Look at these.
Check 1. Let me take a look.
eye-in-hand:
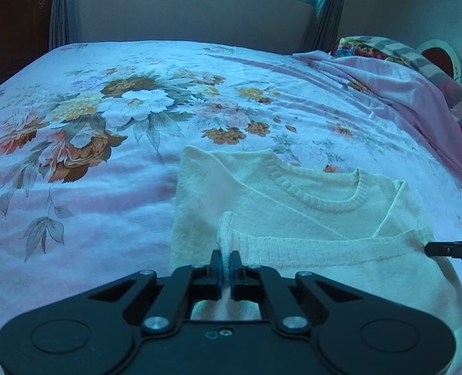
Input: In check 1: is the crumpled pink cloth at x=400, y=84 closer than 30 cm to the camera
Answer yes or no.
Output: No.
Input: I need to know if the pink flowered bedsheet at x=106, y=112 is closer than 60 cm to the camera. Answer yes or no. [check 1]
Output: Yes.
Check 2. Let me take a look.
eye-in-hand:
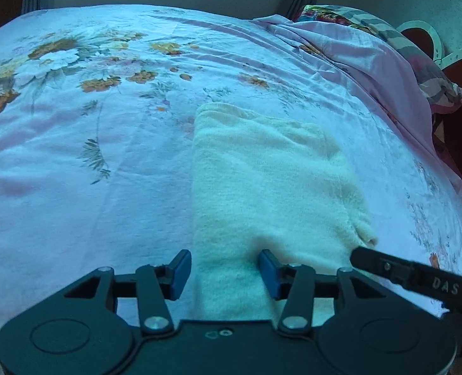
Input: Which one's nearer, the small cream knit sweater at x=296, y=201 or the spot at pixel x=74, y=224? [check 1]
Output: The spot at pixel x=74, y=224.
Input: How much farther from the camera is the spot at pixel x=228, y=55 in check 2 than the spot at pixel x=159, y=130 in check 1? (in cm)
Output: 13.6 cm.
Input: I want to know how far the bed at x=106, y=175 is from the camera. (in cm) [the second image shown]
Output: 19.1 cm.
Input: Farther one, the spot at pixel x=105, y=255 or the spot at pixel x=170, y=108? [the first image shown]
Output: The spot at pixel x=170, y=108.
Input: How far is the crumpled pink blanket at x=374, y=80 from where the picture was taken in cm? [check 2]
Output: 55.2 cm.
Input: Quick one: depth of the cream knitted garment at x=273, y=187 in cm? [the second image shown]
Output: 21.0 cm.
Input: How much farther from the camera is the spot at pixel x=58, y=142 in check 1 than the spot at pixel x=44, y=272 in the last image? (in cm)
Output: 15.1 cm.
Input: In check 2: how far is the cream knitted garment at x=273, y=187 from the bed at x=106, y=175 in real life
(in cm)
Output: 15.2 cm.
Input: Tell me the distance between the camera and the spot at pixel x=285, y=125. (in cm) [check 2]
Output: 29.0 cm.
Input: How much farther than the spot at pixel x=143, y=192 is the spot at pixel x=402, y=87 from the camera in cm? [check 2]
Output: 34.7 cm.
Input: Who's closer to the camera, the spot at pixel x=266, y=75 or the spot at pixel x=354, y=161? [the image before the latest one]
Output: The spot at pixel x=354, y=161.
